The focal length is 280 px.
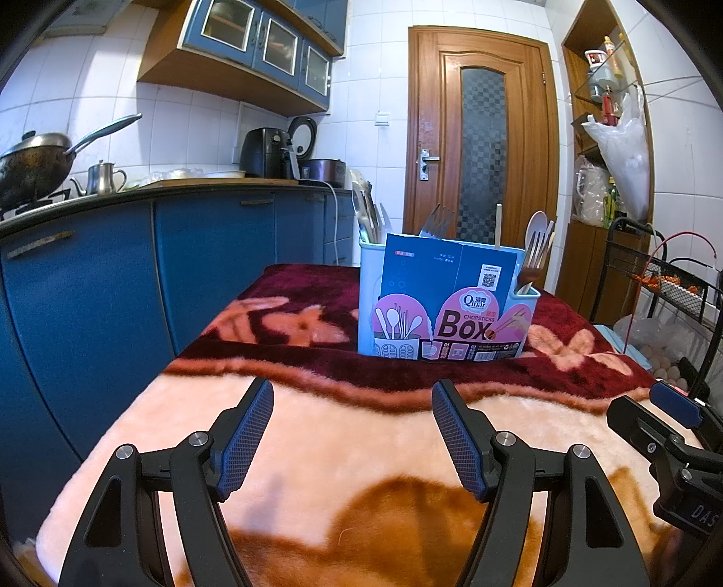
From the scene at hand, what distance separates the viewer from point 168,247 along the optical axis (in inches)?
20.85

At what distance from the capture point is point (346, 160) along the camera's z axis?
1487 mm

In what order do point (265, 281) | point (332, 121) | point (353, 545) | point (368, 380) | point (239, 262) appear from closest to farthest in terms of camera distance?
point (353, 545), point (368, 380), point (265, 281), point (239, 262), point (332, 121)

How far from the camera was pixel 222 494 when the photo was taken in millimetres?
57

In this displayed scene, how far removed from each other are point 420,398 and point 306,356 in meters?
0.112

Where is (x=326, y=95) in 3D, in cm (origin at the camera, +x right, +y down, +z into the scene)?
(-17.6, -128.6, 131.2)

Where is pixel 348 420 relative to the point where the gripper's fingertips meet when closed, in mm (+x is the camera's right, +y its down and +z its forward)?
(-5, 43, 55)

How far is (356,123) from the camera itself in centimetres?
138.1

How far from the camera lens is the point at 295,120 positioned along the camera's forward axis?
1.244 metres

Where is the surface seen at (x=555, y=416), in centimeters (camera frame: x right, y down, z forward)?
(16.5, 8.9, 17.4)

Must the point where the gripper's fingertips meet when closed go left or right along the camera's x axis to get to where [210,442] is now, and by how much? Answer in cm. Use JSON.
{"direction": "left", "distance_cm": 4.4}

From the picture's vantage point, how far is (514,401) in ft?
0.643

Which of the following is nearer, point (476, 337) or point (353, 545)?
point (353, 545)

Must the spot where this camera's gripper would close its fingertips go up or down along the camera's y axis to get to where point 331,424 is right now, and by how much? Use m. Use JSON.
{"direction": "down", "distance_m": 0.045}

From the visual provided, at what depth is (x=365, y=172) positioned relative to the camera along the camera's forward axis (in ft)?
4.858

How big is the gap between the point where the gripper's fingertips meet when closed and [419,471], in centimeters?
7.5

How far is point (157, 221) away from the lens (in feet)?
1.587

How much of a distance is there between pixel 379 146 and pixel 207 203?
1147 mm

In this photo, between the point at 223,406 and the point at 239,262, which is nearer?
the point at 223,406

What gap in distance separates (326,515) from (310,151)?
175.2 centimetres

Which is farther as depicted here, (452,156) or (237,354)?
(452,156)

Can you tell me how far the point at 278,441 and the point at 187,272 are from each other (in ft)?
1.971

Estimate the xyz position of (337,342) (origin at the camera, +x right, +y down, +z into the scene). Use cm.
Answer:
(-2.0, 3.7, 30.7)

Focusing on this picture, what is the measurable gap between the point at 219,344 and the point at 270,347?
5.8cm

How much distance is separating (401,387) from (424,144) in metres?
1.471

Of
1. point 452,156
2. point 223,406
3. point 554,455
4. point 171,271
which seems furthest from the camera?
point 452,156

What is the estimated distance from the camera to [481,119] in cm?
113.3
